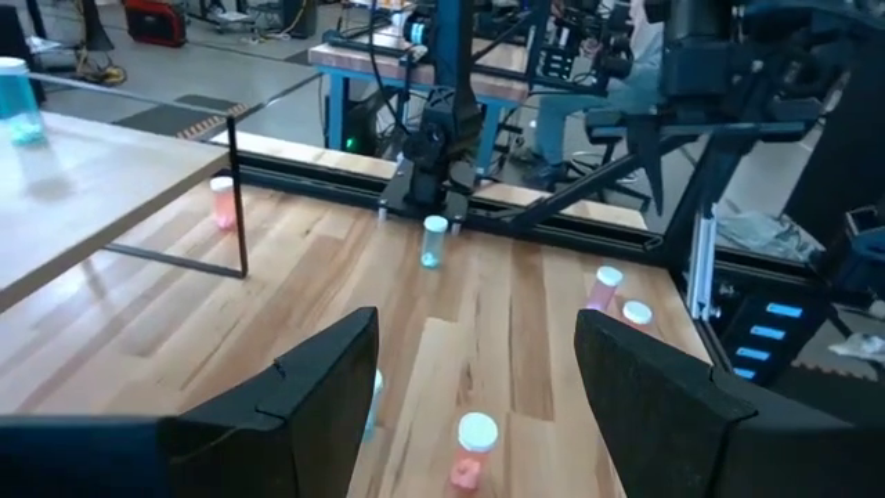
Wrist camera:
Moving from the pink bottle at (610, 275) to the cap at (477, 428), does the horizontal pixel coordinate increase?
no
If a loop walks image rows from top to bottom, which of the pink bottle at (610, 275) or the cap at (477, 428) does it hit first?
the pink bottle
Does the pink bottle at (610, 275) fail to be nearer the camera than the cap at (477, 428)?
yes
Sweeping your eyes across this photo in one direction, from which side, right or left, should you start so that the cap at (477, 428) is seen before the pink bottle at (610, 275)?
left
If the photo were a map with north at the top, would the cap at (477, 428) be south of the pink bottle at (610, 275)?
yes
